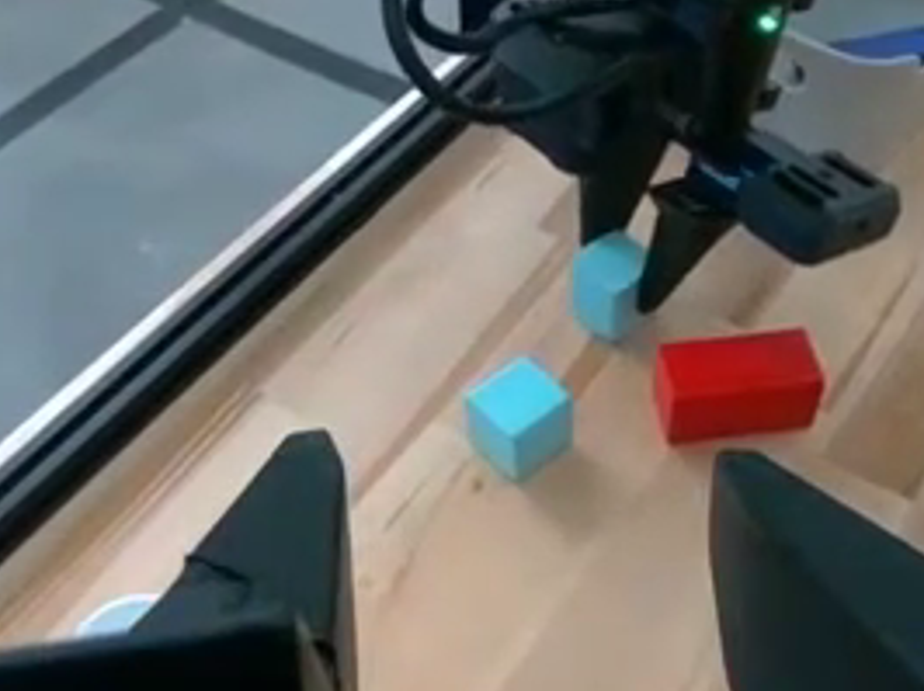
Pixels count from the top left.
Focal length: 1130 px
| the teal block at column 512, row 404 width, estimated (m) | 0.042 |
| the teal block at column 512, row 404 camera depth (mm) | 425 |
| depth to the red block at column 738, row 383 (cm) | 43.0 |
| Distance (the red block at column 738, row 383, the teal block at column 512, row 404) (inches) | 3.4 |
